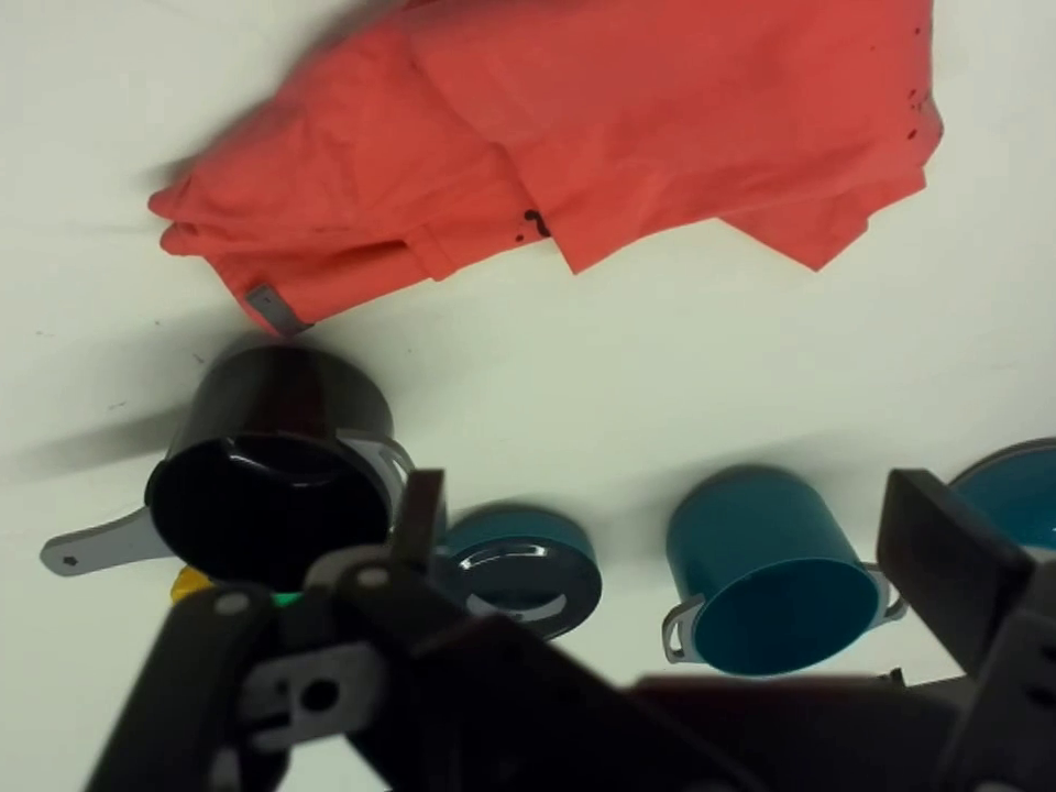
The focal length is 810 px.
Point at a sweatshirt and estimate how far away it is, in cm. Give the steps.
Pixel: (631, 120)
Endpoints: (168, 185), (931, 98)
Span in pixels = sqrt((931 - 168)**2 + (185 - 98)**2) = 768 px
Physical span ~ 31.6 cm
Depth = focal length * physical span / span in pixels = 810 * 31.6 / 768 = 33.3 cm
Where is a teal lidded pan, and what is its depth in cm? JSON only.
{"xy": [520, 568], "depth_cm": 50.4}
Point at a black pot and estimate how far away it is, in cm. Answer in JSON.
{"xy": [279, 472], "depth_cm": 46.6}
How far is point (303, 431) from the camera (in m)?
0.359
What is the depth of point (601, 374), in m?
0.457
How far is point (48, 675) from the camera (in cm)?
58.2
